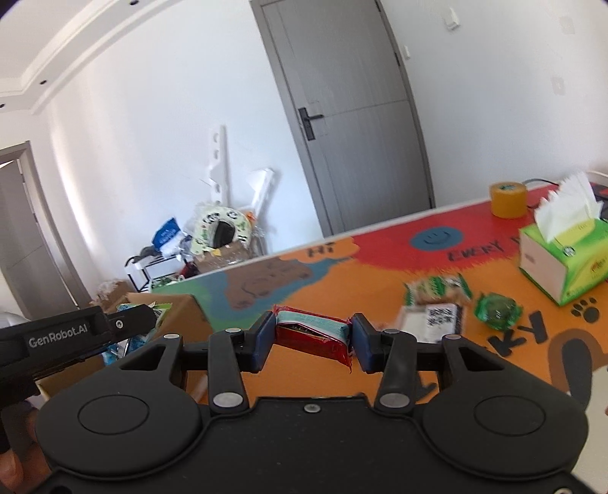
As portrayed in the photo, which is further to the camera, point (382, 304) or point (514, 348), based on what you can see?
point (382, 304)

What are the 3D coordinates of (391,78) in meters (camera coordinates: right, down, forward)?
(0.532, -1.149, 1.603)

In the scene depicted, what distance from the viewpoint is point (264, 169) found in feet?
5.89

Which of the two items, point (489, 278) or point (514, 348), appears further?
point (489, 278)

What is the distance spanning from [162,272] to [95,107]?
1.54 meters

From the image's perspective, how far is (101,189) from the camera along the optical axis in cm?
189.0

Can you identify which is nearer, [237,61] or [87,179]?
[237,61]

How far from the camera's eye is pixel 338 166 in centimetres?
185.3

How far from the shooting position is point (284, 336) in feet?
0.42

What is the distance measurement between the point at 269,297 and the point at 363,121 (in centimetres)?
164.0

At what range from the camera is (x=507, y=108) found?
2.489 feet

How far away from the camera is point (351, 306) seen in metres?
0.36

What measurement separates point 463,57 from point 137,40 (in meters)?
2.20

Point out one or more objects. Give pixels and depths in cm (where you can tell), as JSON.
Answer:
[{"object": "green tissue box", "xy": [562, 258]}, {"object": "green wrapped sweet", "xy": [496, 310], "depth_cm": 22.6}, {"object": "red snack bar", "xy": [309, 336], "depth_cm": 12.3}, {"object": "white-labelled packet", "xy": [437, 323], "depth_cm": 24.3}, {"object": "green-edged packet", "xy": [435, 288], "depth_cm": 30.2}, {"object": "tape roll", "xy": [507, 198], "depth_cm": 41.9}]

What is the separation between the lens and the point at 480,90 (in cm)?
87.6

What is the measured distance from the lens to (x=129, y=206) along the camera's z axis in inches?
76.84

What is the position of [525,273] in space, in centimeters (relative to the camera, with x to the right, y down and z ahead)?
(26.9, 2.9, 28.5)

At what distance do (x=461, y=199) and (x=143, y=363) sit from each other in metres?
1.70
